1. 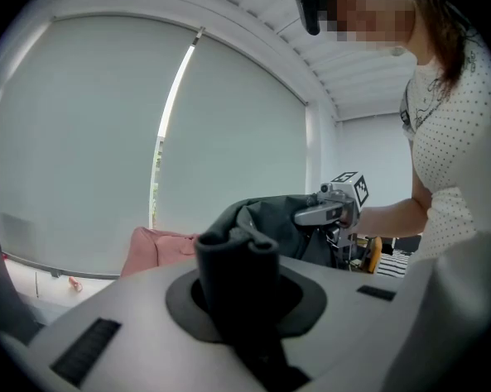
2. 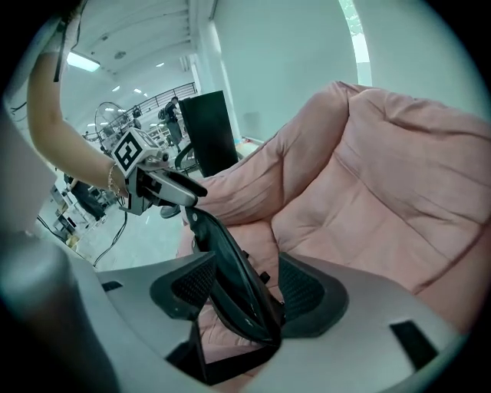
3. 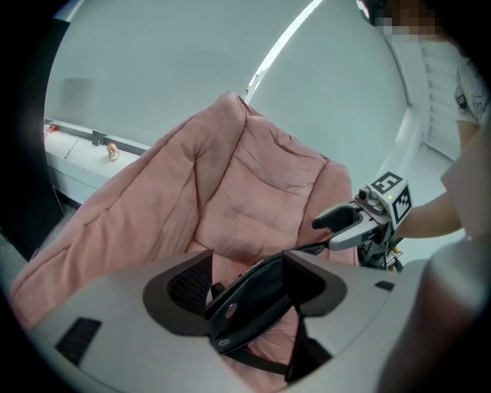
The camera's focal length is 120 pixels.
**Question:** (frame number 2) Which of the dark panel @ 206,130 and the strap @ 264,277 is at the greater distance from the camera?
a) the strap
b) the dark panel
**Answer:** b) the dark panel

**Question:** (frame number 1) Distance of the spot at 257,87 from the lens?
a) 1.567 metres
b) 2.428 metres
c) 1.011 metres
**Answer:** c) 1.011 metres

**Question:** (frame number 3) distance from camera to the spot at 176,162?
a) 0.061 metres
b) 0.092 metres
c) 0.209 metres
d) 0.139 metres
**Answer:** c) 0.209 metres

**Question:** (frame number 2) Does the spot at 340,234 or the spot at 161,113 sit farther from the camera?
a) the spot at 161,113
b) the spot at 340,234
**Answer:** a) the spot at 161,113

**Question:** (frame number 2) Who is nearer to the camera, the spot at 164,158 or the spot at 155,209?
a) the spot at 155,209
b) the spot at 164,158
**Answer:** b) the spot at 164,158

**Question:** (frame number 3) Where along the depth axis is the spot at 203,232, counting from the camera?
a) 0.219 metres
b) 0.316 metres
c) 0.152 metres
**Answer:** b) 0.316 metres

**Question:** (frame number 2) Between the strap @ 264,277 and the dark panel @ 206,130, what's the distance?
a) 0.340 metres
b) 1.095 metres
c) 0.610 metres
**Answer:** b) 1.095 metres

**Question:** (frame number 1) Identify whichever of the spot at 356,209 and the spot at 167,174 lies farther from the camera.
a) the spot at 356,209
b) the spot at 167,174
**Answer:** b) the spot at 167,174

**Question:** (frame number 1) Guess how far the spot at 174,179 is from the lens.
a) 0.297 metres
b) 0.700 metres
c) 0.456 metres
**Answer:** b) 0.700 metres

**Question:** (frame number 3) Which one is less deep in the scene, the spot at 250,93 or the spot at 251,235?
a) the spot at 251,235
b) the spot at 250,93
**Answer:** a) the spot at 251,235

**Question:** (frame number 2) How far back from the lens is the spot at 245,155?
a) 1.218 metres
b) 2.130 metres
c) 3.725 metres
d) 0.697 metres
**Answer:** a) 1.218 metres

